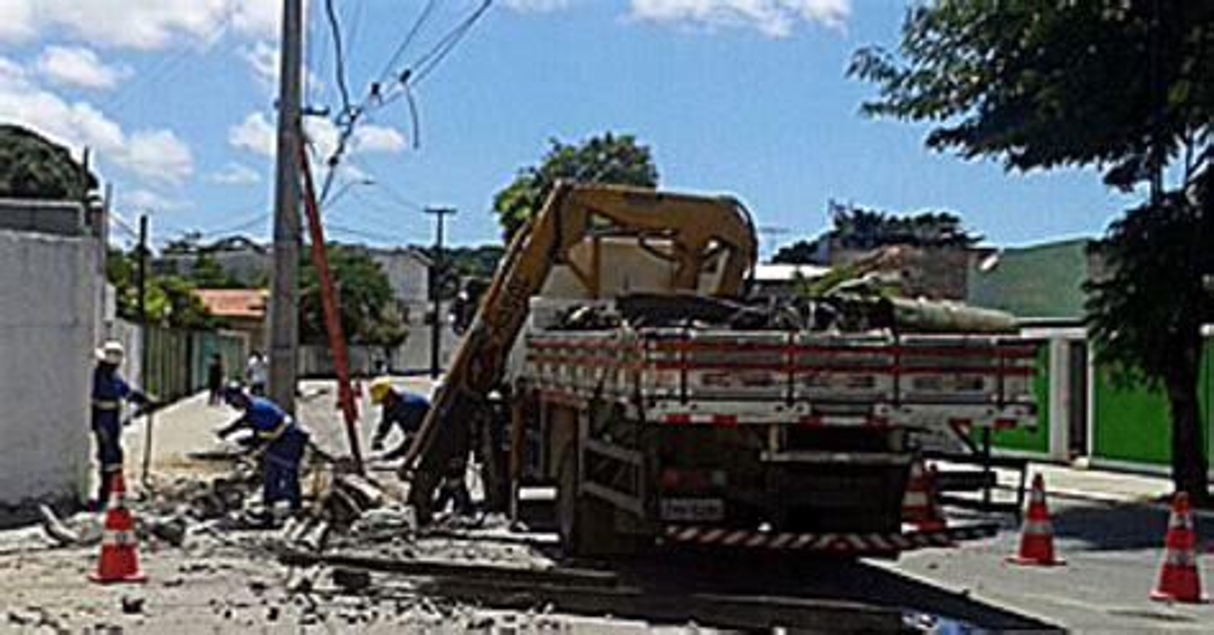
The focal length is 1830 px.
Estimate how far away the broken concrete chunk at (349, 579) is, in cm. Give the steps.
Opposite edges: (332, 579), (372, 582)
Physical size ≈ 27.8 cm
Size in the image = √((372 − 332)² + (582 − 579)²) = 40 px
Distance = focal length × physical size ÷ size in the image = 1830 × 27.8 ÷ 40 = 1271.8 cm
